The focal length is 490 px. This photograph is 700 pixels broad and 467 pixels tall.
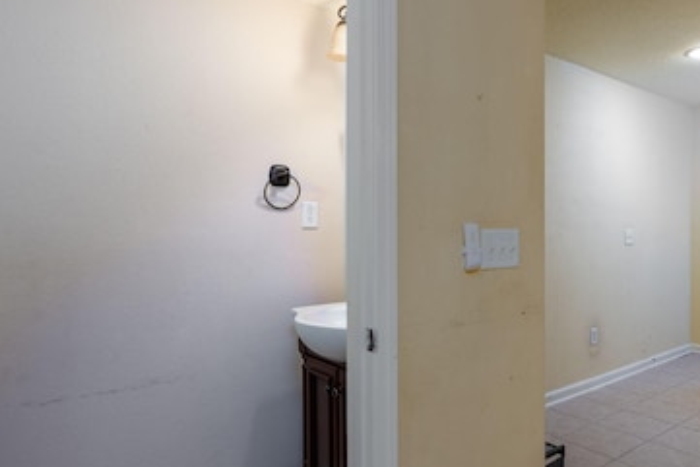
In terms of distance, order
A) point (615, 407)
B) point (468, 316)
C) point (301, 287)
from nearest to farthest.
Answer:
1. point (468, 316)
2. point (301, 287)
3. point (615, 407)

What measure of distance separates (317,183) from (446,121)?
3.82 ft

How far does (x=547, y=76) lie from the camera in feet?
10.3

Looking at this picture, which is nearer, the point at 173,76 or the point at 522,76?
the point at 522,76

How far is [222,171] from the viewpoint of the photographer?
7.16 feet

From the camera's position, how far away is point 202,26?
6.99ft

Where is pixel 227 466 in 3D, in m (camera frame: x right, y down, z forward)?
(-0.46, 0.95, 2.18)

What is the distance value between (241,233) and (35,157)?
715 millimetres

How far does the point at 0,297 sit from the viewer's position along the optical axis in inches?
73.5

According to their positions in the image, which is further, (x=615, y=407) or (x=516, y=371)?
(x=615, y=407)

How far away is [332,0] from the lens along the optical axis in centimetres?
232

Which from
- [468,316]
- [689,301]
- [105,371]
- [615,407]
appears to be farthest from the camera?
[689,301]

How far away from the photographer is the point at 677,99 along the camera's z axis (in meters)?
3.92

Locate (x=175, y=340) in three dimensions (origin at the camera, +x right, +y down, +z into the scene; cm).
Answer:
(-64, 41, 210)

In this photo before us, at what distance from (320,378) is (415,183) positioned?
969mm

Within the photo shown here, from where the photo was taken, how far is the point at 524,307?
57.1 inches

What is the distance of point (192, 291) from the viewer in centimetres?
213

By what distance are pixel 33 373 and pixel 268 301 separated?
799 mm

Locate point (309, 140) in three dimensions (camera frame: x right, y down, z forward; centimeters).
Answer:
(-16, -43, 236)

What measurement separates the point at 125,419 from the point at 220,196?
89 cm

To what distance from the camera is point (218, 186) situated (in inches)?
85.7

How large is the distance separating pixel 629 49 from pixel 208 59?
2.50 m

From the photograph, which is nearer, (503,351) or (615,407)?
(503,351)
